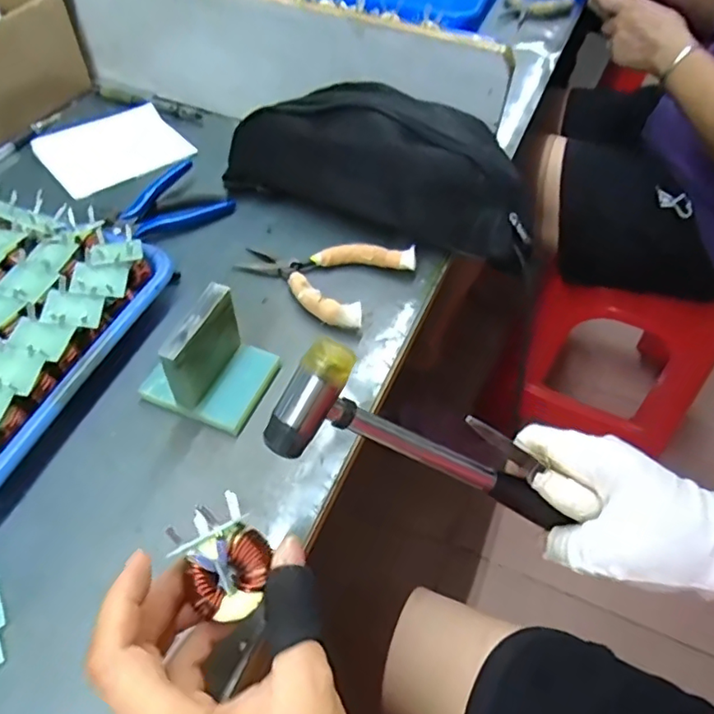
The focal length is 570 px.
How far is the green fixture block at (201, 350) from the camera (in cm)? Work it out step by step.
Edge pixels: (229, 287), (156, 405)
Actual span across the view ≈ 9.1 cm
Apparent span = √((229 − 156)² + (405 − 287)²) = 139 px
Distance from the camera = focal length × actual span / apparent span = 570 × 9.1 / 139 = 37.3 cm
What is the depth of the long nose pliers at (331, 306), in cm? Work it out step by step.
Edge pixels: (237, 268), (416, 268)
Actual span across the view ≈ 14.5 cm
Apparent span = 416 − 237 = 179 px
Distance from the camera = focal length × actual span / apparent span = 570 × 14.5 / 179 = 46.2 cm
